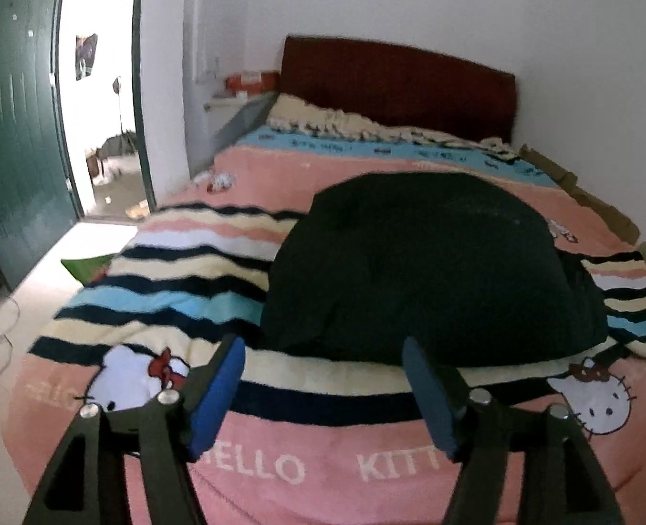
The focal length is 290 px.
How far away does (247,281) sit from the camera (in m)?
0.413

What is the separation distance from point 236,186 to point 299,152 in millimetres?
422

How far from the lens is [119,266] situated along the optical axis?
0.445m

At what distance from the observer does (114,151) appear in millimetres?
1902

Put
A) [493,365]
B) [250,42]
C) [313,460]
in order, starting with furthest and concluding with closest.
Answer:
[250,42] > [493,365] > [313,460]

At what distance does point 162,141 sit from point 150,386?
1300 mm

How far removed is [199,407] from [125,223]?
1.910m

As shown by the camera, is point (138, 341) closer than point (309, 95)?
Yes

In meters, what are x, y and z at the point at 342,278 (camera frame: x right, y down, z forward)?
(0.018, 0.015, 0.278)

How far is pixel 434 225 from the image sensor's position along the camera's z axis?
1.025ft

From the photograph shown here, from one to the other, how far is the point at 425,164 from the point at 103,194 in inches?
93.82

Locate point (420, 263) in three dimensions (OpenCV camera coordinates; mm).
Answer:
(97, 1, 281)

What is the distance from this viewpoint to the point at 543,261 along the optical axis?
11.64 inches

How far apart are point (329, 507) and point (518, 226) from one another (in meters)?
0.381

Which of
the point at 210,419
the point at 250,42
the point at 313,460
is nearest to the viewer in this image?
the point at 210,419

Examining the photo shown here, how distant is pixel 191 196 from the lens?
66.1 centimetres

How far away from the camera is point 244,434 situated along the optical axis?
224 millimetres

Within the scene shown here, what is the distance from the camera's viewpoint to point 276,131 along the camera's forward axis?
1.293 meters

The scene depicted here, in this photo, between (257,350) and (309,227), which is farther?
(309,227)

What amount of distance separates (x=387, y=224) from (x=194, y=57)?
129.6cm

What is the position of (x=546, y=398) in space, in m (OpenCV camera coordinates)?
(0.262, 0.161, 0.241)

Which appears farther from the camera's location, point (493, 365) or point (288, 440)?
point (493, 365)

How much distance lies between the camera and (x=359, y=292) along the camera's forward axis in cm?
26.8
